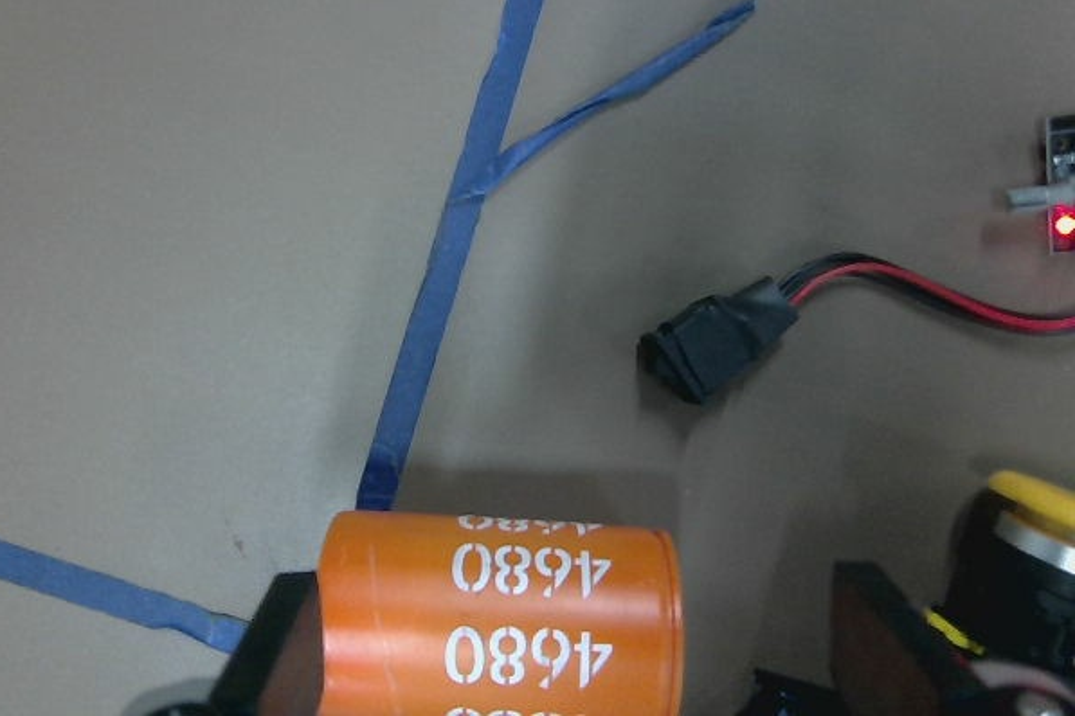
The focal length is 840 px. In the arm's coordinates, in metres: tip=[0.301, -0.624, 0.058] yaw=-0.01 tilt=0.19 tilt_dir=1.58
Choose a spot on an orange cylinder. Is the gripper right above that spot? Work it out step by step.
Orange cylinder: at (499, 619)
Spot straight below the gripper: (564, 569)
Error right in the image ≈ -0.013 m
Error up in the image ≈ -0.008 m
Image right, in the arm's axes = (cos(yaw), sin(yaw)) = (cos(-0.01), sin(-0.01)) = (1.000, -0.010)
Image up, in the arm's axes = (-sin(yaw), cos(yaw)) = (0.010, 1.000)
Move = error right × image right + error up × image up = -0.013 × (1.000, -0.010) + (-0.008) × (0.010, 1.000) = (-0.013, -0.008) m
Goal = tip + move = (0.301, -0.624) + (-0.013, -0.008) = (0.288, -0.632) m
Distance to move = √((-0.013)² + (-0.008)²) = 0.015 m
Lined up (within 0.02 m)? 0.015 < 0.02, so yes
